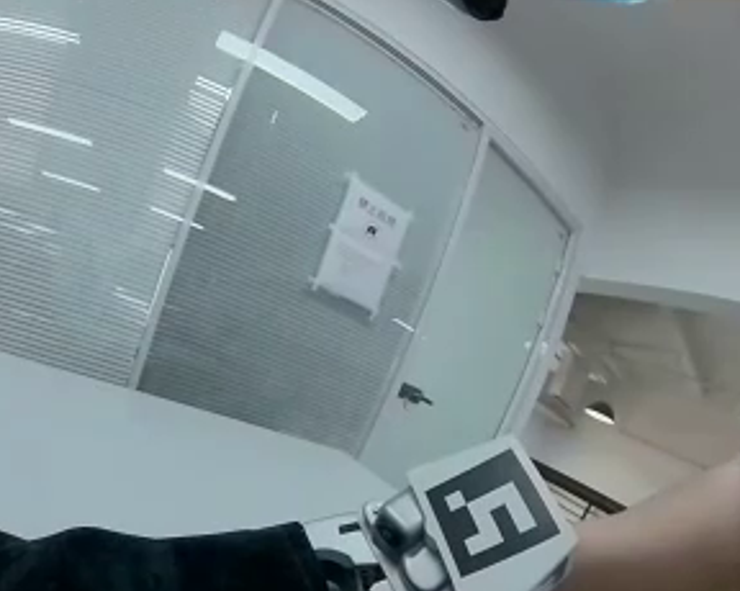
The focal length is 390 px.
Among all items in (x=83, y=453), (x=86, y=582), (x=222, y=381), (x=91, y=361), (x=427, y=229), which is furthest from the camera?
(x=427, y=229)

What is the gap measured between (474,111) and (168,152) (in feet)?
4.734

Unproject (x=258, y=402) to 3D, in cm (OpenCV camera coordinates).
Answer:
(-41.3, 39.6, 142.4)

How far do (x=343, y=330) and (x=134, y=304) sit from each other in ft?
2.685

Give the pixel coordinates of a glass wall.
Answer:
(116,170)

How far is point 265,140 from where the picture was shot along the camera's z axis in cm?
145.2

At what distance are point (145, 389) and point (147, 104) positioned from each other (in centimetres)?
100.0

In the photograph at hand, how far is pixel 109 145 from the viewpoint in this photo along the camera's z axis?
114.0 centimetres

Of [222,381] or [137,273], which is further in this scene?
[222,381]

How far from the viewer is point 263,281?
1435 millimetres

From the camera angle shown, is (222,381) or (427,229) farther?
(427,229)

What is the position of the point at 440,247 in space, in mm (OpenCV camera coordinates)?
(316, -215, 1925)

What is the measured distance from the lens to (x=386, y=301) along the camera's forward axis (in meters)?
1.756

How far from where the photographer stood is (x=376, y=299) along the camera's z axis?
1726mm

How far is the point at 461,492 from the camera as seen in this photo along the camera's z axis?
193 mm

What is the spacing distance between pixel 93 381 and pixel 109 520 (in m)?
0.556

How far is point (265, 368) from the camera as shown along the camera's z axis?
144.1 centimetres

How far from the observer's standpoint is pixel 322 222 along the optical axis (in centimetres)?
157.8
